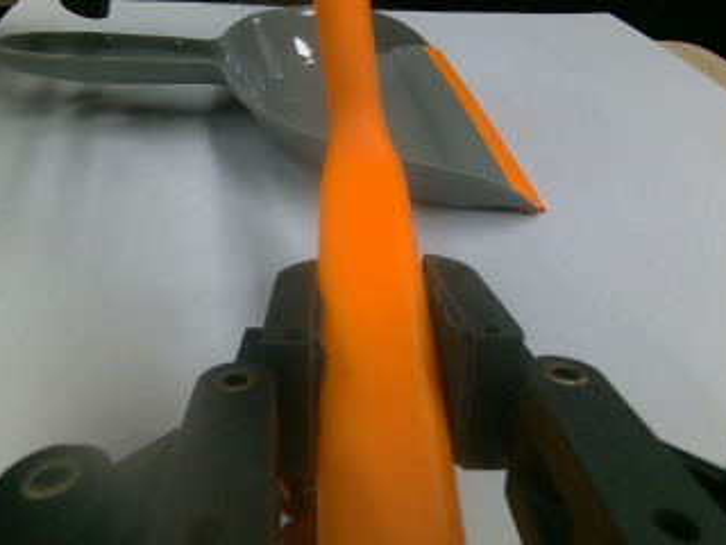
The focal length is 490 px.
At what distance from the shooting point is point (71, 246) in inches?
7.25

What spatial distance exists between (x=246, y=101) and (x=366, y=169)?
0.439 ft

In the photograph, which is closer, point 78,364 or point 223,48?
point 78,364

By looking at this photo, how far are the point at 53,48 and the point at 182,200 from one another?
9.8 cm

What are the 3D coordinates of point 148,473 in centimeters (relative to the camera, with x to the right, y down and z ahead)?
(-2.8, 2.6, 6.2)

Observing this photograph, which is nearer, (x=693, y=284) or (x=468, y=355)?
(x=468, y=355)

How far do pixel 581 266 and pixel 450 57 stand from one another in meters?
0.207

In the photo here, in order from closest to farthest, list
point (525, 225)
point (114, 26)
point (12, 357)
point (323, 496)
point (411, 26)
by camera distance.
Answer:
point (323, 496) < point (12, 357) < point (525, 225) < point (114, 26) < point (411, 26)

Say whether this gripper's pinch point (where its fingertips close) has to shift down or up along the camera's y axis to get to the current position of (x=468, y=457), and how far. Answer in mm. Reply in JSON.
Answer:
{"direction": "down", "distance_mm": 21}

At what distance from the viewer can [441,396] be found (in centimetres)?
8.0

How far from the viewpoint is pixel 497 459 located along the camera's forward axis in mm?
79

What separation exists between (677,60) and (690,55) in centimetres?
9.1

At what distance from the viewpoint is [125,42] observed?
9.11 inches

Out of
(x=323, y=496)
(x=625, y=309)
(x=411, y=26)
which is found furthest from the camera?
(x=411, y=26)

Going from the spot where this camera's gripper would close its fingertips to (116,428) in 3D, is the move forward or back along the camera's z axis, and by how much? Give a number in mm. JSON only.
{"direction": "forward", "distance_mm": 24}

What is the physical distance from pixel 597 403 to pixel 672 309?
0.163m

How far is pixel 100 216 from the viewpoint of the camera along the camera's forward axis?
0.648 feet

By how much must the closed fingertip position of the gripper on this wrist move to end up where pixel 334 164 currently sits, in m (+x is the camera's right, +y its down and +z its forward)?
(-0.007, -0.031, -0.007)

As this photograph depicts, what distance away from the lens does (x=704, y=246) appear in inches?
9.13

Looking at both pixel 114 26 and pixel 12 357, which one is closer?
pixel 12 357

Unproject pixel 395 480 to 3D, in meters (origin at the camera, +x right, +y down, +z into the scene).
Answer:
(0.004, 0.029, 0.069)

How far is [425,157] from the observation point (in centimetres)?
25.2

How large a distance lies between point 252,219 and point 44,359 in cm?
9.5

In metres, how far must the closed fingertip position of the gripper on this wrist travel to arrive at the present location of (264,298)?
0.075

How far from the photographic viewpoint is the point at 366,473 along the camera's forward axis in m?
0.070

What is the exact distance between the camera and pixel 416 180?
0.213 metres

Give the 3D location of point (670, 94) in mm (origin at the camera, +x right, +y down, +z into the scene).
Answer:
(208, -121, 348)
